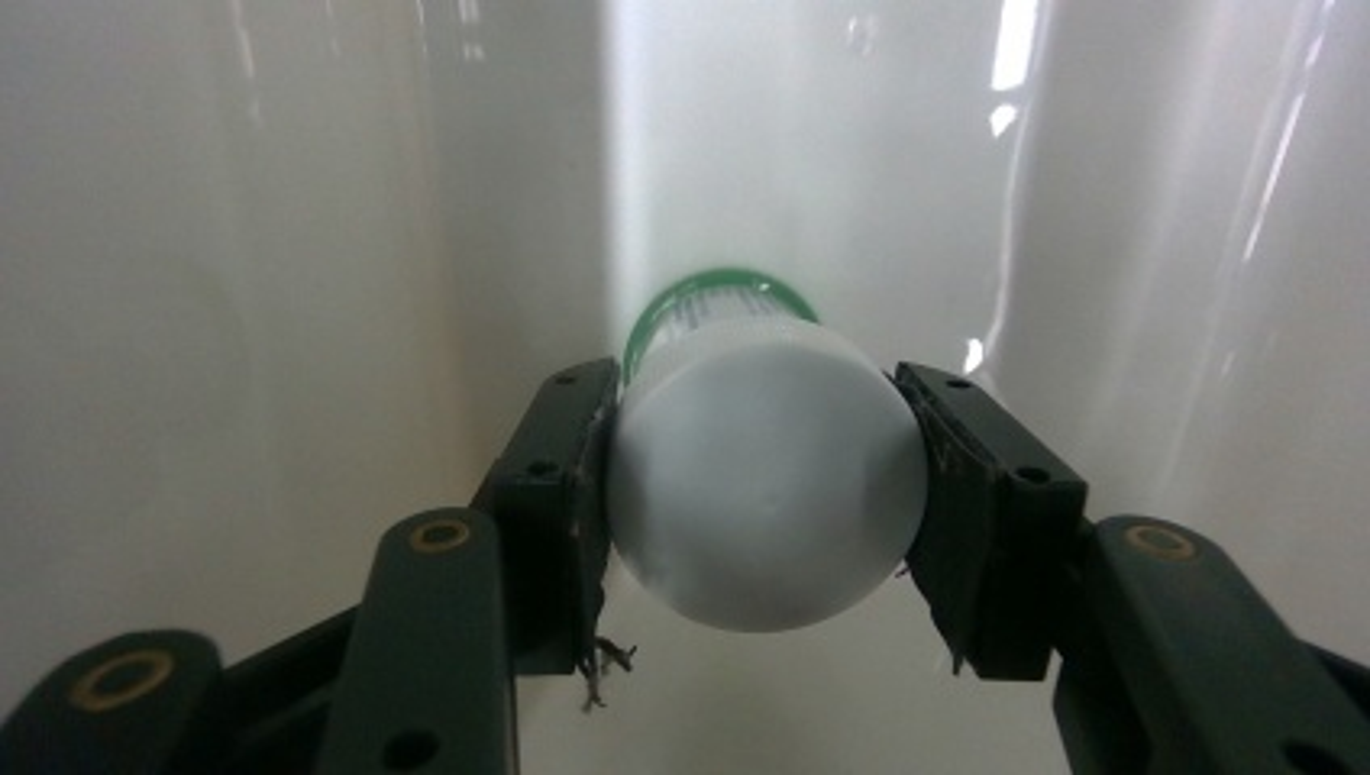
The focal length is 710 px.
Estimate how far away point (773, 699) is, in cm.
17.9
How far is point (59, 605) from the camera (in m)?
0.17
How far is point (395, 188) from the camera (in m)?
0.13
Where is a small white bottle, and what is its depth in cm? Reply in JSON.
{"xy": [767, 460], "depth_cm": 8.4}
